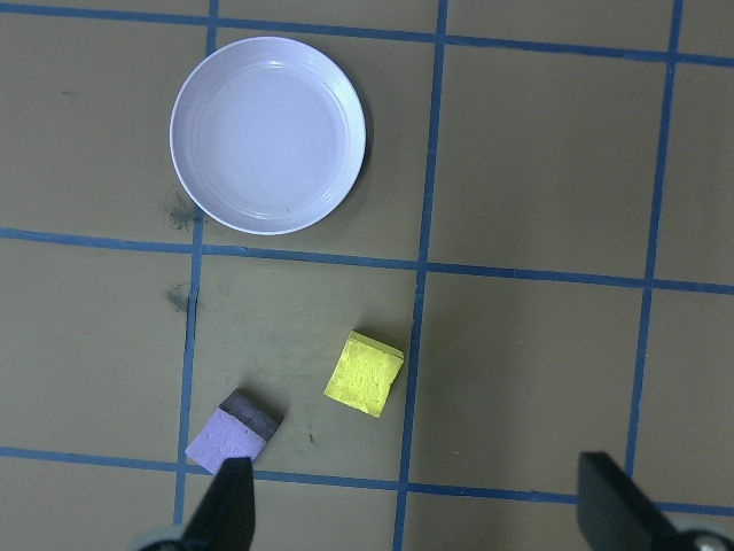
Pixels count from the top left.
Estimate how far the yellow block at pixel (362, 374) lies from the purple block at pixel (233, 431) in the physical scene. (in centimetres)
13.6 cm.
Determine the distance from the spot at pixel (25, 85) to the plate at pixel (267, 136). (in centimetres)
26.6 cm.
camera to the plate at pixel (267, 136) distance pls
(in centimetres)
55.9 cm.
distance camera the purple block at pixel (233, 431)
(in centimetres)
51.2 cm.
